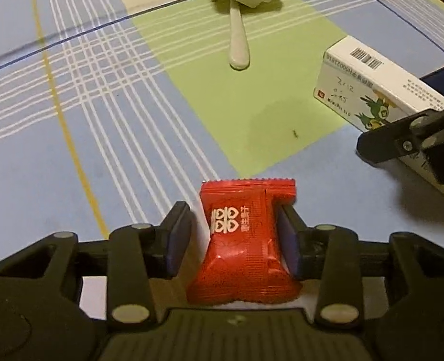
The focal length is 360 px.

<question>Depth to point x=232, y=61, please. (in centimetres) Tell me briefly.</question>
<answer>That's 23.1 cm.</answer>
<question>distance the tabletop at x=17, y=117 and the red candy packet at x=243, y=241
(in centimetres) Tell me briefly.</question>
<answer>It's about 16.9 cm.</answer>
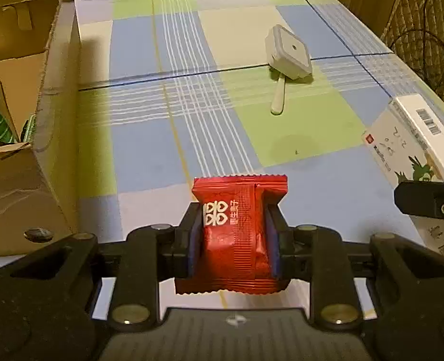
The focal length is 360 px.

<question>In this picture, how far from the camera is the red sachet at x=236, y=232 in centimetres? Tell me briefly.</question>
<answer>Maybe 13.9 cm.</answer>
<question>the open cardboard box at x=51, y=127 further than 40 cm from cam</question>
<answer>no</answer>
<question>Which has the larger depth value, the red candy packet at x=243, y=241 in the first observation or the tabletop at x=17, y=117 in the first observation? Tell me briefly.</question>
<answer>The tabletop is further.</answer>
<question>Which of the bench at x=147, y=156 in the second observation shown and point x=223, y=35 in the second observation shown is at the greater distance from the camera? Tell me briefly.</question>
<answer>The farther one is point x=223, y=35 in the second observation shown.</answer>
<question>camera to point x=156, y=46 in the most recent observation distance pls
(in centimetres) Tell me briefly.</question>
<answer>Approximately 48.9 cm.</answer>
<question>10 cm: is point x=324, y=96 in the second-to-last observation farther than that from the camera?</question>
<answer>yes</answer>
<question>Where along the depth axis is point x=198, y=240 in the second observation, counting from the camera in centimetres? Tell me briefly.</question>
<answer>Somewhere near 13.1 cm.</answer>
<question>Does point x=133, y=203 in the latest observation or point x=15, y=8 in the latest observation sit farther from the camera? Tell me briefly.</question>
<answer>That's point x=15, y=8 in the latest observation.</answer>
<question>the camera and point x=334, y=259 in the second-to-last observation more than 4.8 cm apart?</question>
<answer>yes</answer>
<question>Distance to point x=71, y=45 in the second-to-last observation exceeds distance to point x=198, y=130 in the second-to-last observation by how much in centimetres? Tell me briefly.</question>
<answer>That's about 3.5 cm.</answer>
